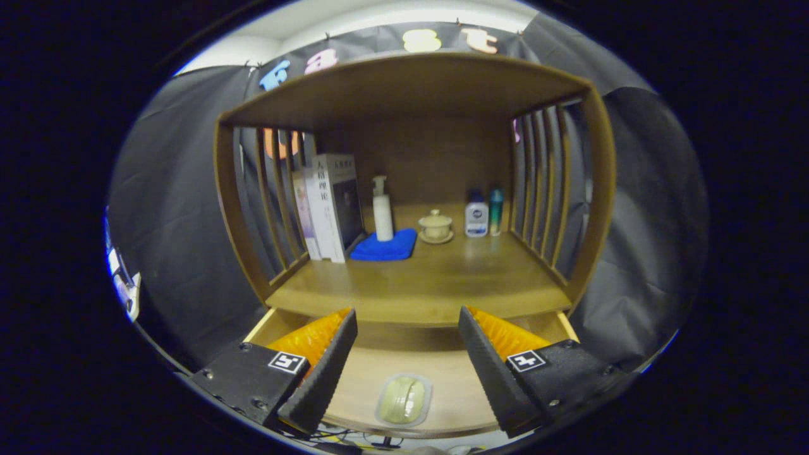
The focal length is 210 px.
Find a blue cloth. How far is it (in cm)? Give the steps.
Position in the image: (375, 250)
Edge pixels: (353, 250), (414, 243)
Apparent span = √((414 − 353)² + (250 − 243)²) = 61 px
True span ≈ 14.5 cm
Distance from the camera = focal length × true span / apparent span = 210 × 14.5 / 61 = 49.9 cm
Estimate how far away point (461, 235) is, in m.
0.555
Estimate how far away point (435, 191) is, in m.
0.532
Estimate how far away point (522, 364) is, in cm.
6.1
